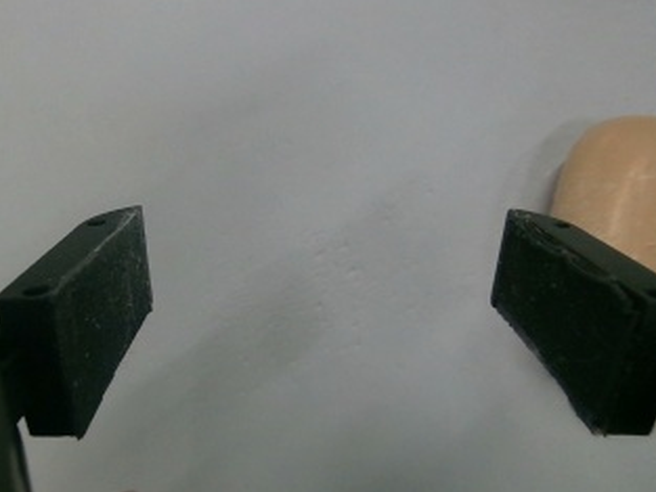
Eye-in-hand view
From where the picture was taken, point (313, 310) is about 150 mm away.
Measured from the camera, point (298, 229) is 159 mm away.
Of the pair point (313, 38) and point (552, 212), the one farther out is point (313, 38).
